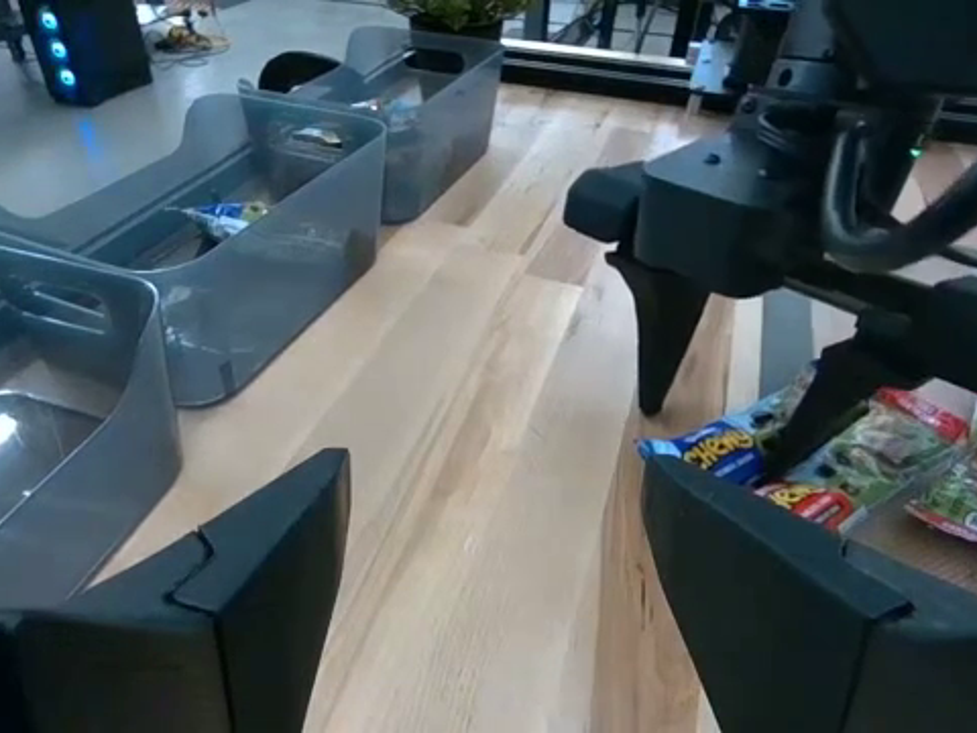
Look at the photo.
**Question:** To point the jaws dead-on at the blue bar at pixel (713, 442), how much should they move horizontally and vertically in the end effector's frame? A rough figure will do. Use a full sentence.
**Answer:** The gripper should go 4 inches to the right and 3 inches down.

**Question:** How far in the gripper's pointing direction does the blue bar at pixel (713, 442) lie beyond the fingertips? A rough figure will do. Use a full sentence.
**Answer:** Along the tool axis, the blue bar at pixel (713, 442) sits beyond the tool tip by 6 inches.

